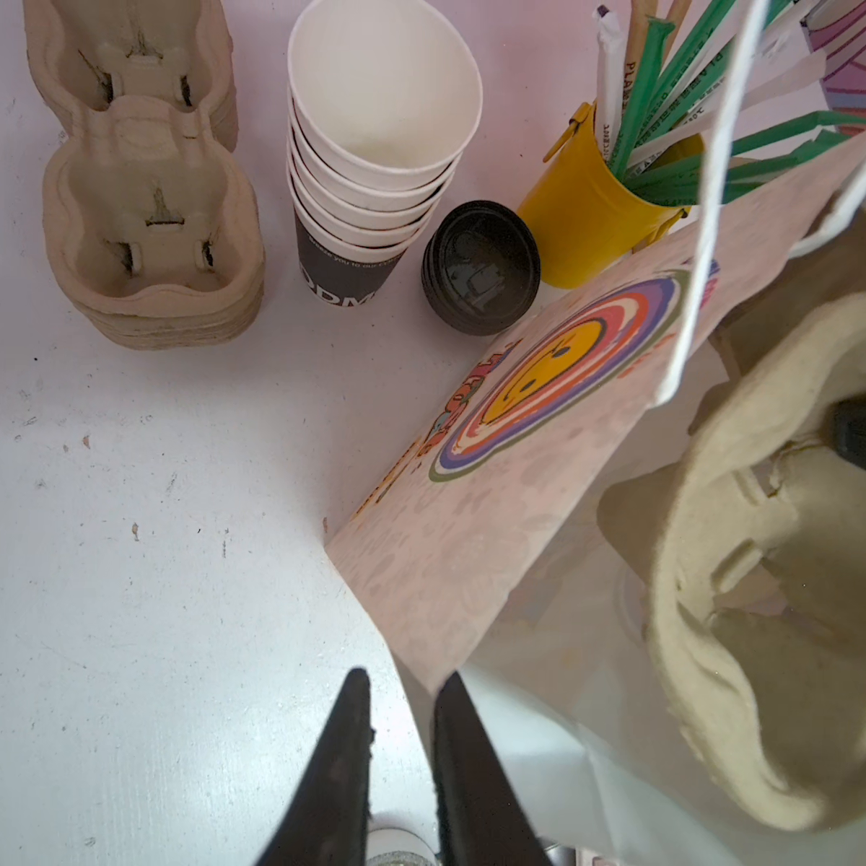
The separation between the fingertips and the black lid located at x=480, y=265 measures 0.34m.
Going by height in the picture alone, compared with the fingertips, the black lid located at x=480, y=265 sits higher.
